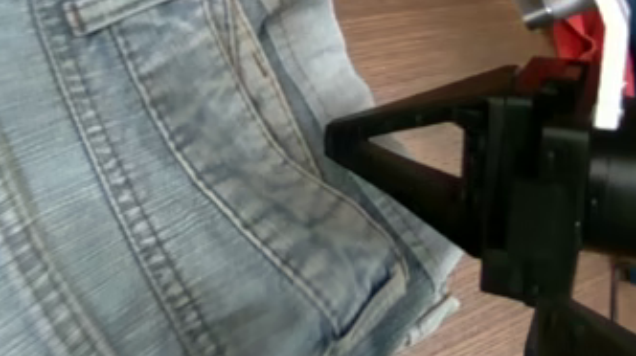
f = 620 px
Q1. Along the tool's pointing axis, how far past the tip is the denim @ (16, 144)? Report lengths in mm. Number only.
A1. 134

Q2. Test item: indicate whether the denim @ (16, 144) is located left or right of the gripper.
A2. left

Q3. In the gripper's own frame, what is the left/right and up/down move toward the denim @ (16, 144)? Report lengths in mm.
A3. 81 left and 45 down

